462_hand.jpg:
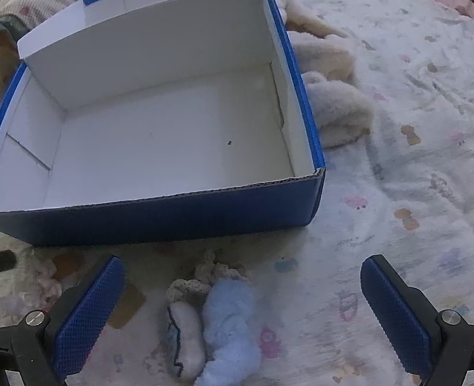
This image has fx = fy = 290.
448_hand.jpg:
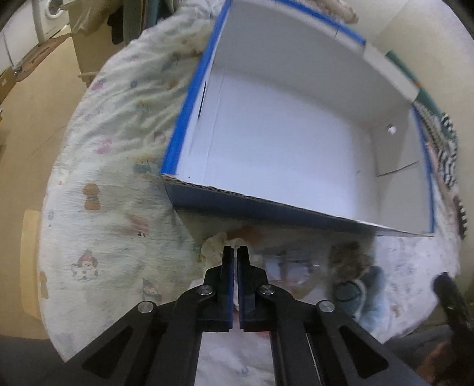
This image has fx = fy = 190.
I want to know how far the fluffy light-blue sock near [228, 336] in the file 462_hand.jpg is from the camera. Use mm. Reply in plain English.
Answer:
The distance from the camera to the fluffy light-blue sock near [228, 336] in the file 462_hand.jpg is 175 millimetres.
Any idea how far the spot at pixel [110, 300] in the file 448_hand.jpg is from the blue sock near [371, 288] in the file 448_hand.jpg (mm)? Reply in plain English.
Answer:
The vector from the spot at pixel [110, 300] in the file 448_hand.jpg to the blue sock near [371, 288] in the file 448_hand.jpg has a length of 300 millimetres.
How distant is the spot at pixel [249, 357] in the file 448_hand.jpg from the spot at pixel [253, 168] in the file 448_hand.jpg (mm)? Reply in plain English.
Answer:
The actual distance between the spot at pixel [253, 168] in the file 448_hand.jpg and the spot at pixel [249, 357] in the file 448_hand.jpg is close to 215 millimetres.
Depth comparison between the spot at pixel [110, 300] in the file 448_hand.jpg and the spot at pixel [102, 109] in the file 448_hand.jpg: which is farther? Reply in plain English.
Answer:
Between the spot at pixel [110, 300] in the file 448_hand.jpg and the spot at pixel [102, 109] in the file 448_hand.jpg, the object deeper in the scene is the spot at pixel [102, 109] in the file 448_hand.jpg.
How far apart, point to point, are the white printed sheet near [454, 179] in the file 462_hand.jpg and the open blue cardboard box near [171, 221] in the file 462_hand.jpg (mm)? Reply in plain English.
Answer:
The distance from the white printed sheet near [454, 179] in the file 462_hand.jpg to the open blue cardboard box near [171, 221] in the file 462_hand.jpg is 288 millimetres.
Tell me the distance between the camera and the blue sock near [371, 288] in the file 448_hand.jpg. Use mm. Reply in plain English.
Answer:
Relative to the camera, the blue sock near [371, 288] in the file 448_hand.jpg sits at a depth of 180 millimetres.
